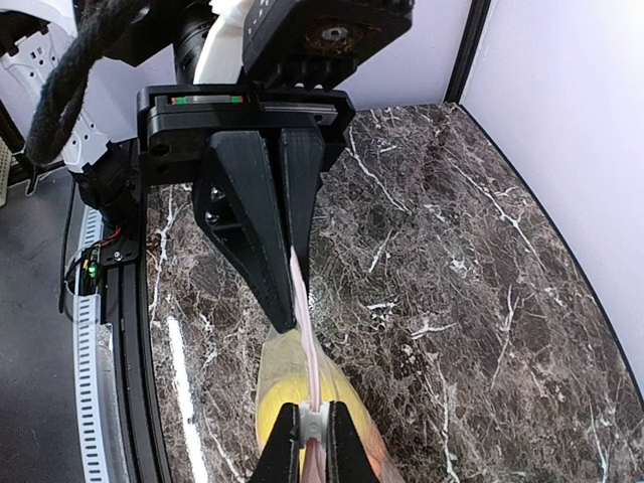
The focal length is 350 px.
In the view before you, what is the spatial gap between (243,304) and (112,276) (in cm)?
21.7

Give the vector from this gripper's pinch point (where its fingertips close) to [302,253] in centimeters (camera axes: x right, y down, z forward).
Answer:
(-0.4, -4.8, 3.7)

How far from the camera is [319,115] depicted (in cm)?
15.3

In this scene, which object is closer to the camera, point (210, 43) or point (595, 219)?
point (210, 43)

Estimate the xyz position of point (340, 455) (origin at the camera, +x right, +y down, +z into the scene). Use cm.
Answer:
(0.6, 4.7, 6.6)

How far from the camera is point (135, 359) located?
401 mm

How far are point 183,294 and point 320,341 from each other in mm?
201

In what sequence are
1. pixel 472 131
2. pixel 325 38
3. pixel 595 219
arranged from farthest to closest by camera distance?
1. pixel 472 131
2. pixel 595 219
3. pixel 325 38

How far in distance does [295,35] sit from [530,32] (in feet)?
2.237

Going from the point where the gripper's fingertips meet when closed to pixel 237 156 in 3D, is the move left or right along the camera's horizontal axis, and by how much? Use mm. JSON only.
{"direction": "left", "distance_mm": 28}

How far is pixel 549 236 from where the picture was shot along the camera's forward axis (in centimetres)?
52.9

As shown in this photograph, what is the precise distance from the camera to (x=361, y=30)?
0.077 meters

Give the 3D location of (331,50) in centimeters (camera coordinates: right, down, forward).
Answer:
(0.5, -5.4, 8.7)

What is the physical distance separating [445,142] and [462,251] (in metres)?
0.263

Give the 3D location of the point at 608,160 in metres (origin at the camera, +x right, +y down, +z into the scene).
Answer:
(0.489, -0.135, 0.412)

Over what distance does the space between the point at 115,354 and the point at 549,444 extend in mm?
615

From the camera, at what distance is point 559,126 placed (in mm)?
497

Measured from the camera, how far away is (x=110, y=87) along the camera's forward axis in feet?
1.771

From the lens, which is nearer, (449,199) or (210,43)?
(210,43)

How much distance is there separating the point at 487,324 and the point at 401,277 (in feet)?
0.479

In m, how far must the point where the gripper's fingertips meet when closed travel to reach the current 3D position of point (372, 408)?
0.336

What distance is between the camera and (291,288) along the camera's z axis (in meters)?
0.130

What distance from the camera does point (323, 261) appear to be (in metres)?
0.495

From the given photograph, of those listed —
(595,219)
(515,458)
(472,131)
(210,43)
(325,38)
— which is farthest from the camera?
(472,131)

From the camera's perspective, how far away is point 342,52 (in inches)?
3.49

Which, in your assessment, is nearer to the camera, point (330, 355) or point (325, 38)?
point (325, 38)

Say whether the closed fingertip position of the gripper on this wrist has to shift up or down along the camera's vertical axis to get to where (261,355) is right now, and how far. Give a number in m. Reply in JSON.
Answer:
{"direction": "down", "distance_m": 0.091}
